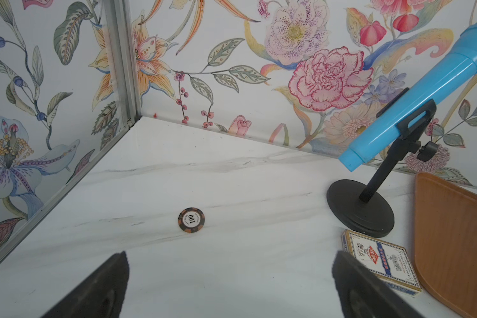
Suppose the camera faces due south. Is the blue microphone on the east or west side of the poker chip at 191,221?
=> West
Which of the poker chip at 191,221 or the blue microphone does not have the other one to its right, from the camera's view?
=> The blue microphone
